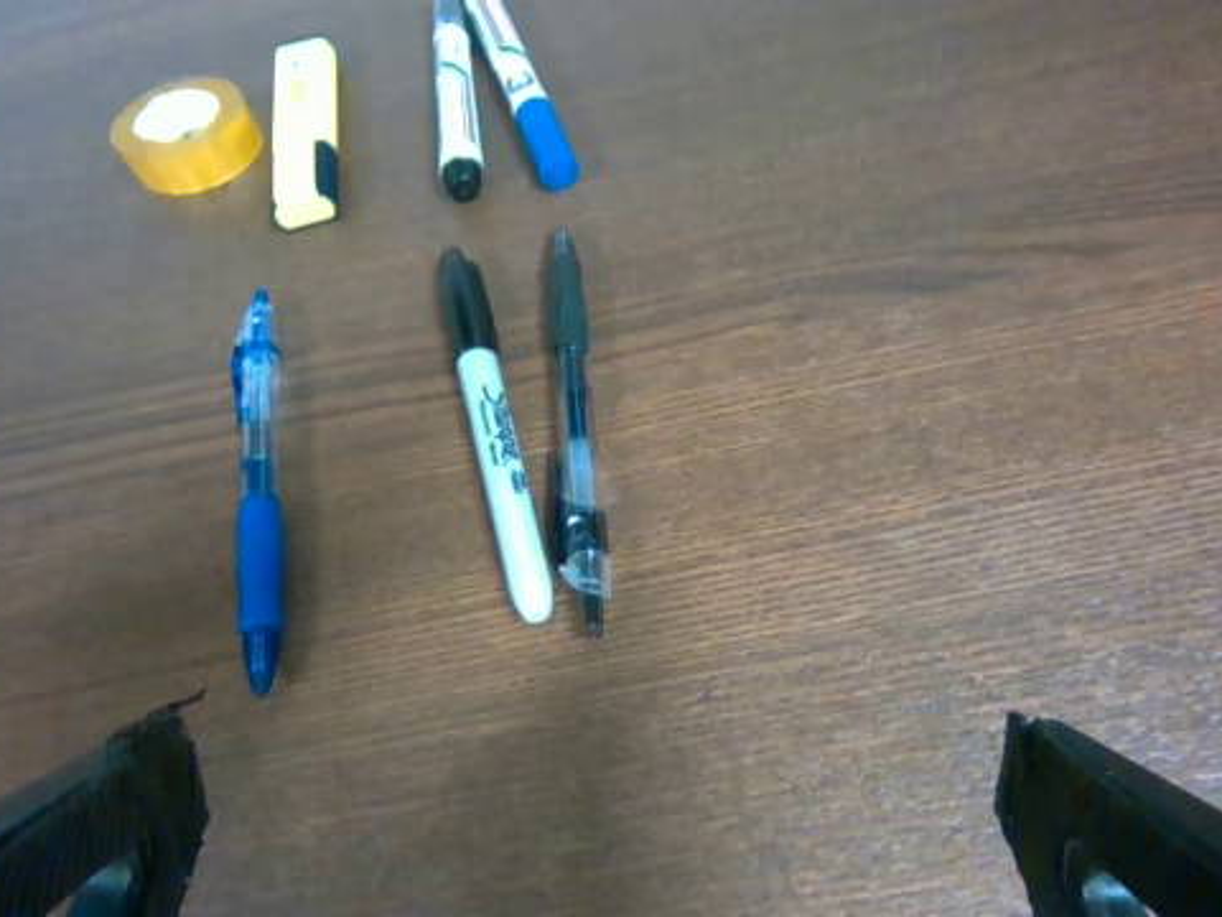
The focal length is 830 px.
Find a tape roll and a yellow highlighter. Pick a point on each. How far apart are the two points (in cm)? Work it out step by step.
Tape roll: pixel (189, 138), depth: about 32.2 cm
Yellow highlighter: pixel (306, 62), depth: about 34.8 cm
Offset in the image plane: about 5.6 cm
Depth offset = 34.8 - 32.2 = 2.6 cm
Total distance = sqrt(offset in the image plane^2 + depth offset^2) = sqrt(5.6^2 + 2.6^2) = 6.2 cm
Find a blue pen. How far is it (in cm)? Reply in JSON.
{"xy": [255, 357], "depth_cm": 26.4}
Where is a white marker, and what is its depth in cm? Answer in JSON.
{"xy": [467, 304], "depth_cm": 26.2}
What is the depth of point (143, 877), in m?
0.083
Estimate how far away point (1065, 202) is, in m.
0.262
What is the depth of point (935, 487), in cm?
21.4
